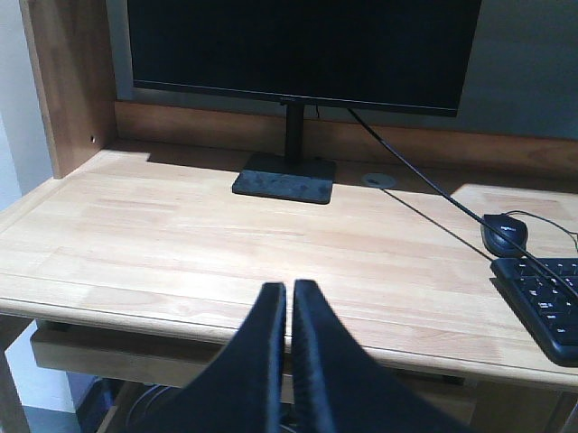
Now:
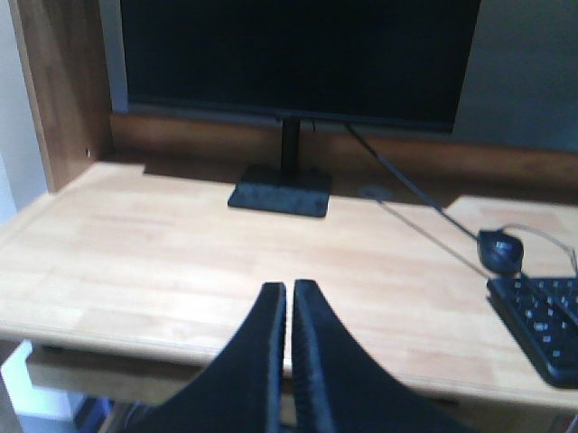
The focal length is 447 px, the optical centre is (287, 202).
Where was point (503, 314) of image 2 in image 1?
[507, 294]
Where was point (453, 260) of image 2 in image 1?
[457, 244]
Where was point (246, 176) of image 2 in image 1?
[250, 163]
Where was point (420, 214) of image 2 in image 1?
[424, 200]
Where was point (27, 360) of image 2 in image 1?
[32, 338]
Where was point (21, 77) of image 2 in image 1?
[27, 62]
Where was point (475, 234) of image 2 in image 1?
[479, 218]
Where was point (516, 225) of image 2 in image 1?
[520, 212]
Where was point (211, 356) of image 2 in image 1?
[216, 332]
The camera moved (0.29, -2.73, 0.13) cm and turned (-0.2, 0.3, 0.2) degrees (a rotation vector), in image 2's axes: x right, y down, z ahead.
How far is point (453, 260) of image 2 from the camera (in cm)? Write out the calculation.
Same point in image 1: (457, 244)
Lens distortion: small
Corrected for the turn = (457, 244) rotated by (0.2, -0.3, -0.2) degrees = (454, 242)
Parallax in y = 242 - 260 = -18 px
Pixels from centre = 242 - 202 = 40 px
Depth = (focal length * move down - pixels from centre * move ahead) / parallax = (447 * (-2.73) - 40 * 0.13) / (-18) = (-1220.31 - 5.2) / (-18) = -1225.51 / (-18) = 68.1 cm
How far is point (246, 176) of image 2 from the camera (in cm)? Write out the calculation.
Same point in image 1: (250, 163)
Lens distortion: small
Corrected for the turn = (250, 163) rotated by (0.2, -0.3, -0.2) degrees = (247, 162)
Parallax in y = 162 - 176 = -14 px
Pixels from centre = 162 - 202 = -40 px
Depth = (focal length * move down - pixels from centre * move ahead) / parallax = (447 * (-2.73) - (-40) * 0.13) / (-14) = (-1220.31 - (-5.2)) / (-14) = -1215.11 / (-14) = 86.8 cm
